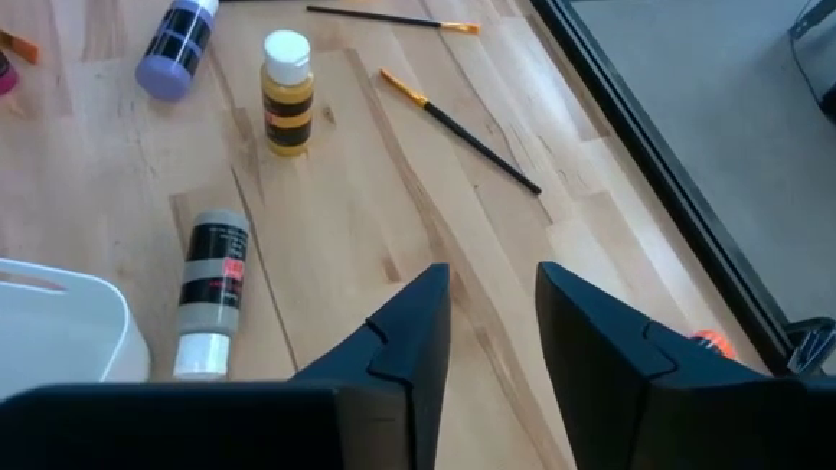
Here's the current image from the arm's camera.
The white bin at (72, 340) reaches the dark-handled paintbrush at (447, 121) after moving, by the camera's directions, 8.1 in right, 5.9 in up and 6.2 in forward.
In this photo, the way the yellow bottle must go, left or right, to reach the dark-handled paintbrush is right.
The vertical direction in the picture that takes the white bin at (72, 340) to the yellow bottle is up.
